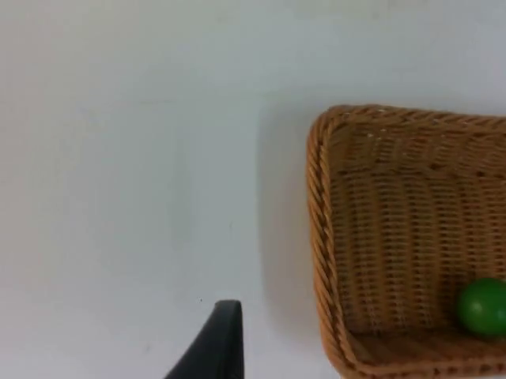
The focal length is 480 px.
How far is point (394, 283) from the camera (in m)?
0.385
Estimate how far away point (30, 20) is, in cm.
37.1
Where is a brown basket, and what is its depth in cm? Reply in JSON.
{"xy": [406, 183], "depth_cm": 40.8}
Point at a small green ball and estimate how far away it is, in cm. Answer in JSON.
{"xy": [482, 302], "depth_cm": 35.8}
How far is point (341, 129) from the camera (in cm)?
35.0
